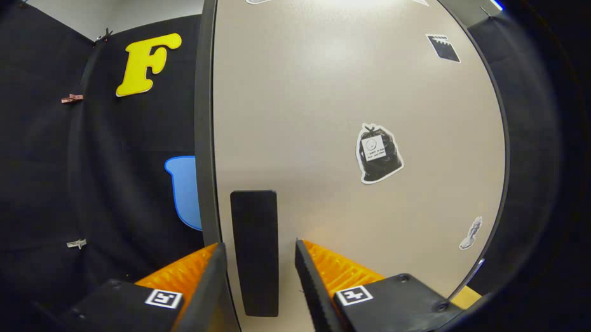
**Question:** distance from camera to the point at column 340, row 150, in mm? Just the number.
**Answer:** 146

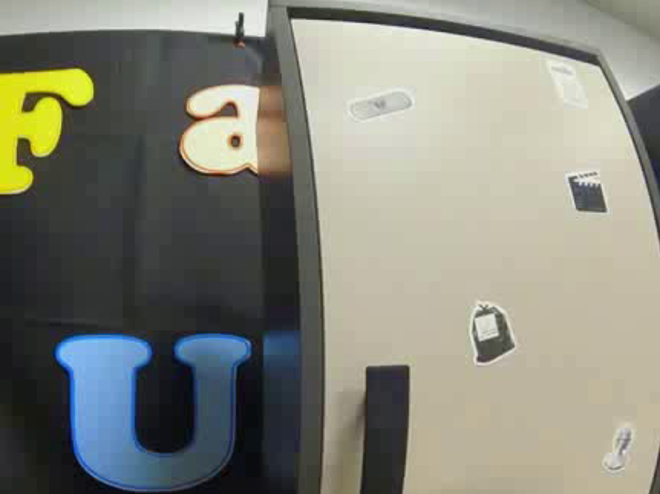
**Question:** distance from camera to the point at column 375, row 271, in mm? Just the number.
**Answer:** 365

